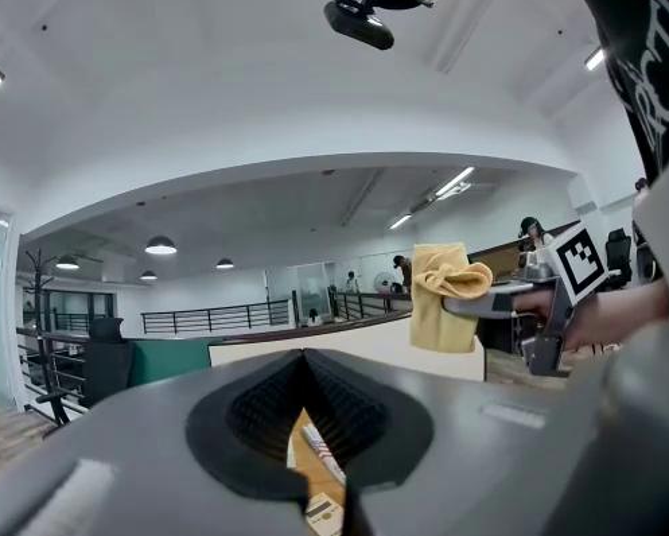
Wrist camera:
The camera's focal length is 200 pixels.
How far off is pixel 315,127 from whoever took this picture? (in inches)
53 inches.
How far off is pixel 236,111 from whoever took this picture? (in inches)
49 inches.
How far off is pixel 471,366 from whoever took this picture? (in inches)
49 inches.
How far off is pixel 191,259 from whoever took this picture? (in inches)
190 inches.
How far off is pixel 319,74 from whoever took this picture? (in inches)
55 inches.
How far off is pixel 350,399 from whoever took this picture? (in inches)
3 inches.
